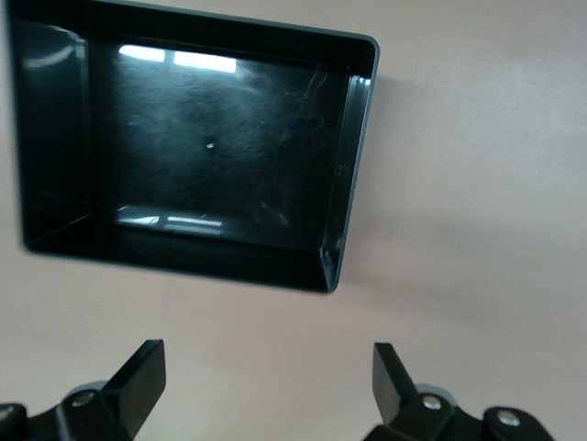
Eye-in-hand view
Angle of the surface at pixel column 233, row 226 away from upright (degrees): 89
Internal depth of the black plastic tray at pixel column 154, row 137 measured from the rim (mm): 88
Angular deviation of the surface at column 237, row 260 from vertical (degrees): 4
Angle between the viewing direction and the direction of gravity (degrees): 14
